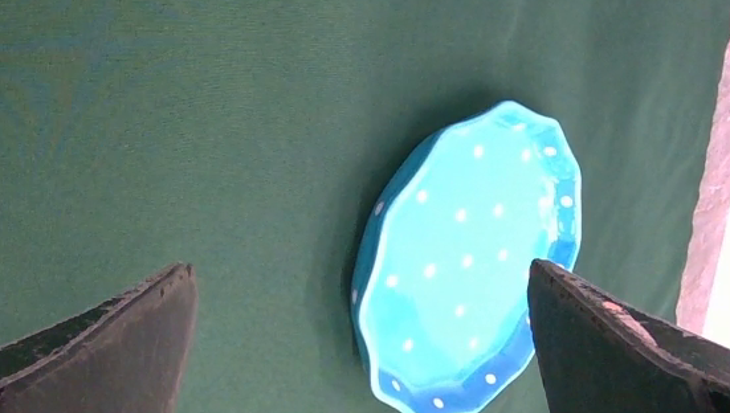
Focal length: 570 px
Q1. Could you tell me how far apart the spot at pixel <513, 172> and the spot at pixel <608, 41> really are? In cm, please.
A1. 13.4

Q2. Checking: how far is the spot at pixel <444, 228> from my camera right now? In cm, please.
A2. 32.8

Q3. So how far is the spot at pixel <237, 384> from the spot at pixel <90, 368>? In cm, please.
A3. 18.9

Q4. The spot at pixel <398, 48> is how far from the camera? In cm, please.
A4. 28.0

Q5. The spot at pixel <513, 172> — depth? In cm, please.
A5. 35.7

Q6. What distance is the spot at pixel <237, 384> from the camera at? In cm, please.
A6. 27.2

